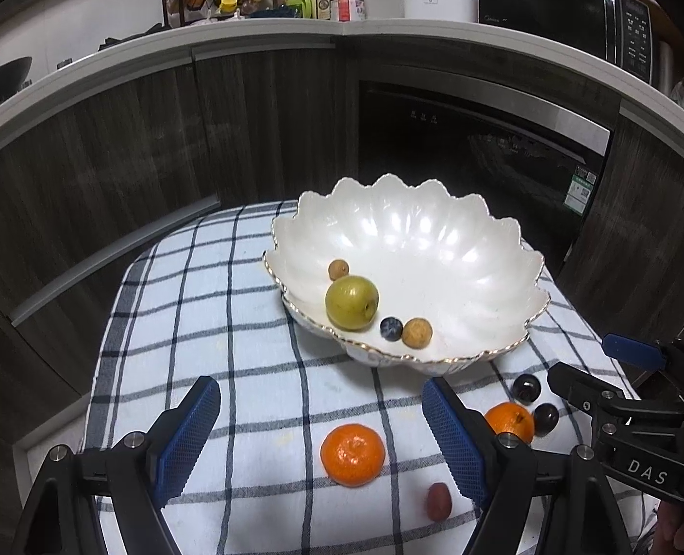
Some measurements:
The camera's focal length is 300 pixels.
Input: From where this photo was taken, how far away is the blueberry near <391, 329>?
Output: 0.260 meters from the camera.
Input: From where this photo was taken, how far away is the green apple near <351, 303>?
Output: 0.249 meters from the camera.
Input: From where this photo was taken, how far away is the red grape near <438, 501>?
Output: 0.152 meters from the camera.
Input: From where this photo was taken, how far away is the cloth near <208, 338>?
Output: 0.266 meters from the camera.
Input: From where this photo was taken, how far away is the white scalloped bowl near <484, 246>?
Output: 0.337 meters from the camera.
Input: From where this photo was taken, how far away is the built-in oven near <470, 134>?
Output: 0.522 meters from the camera.
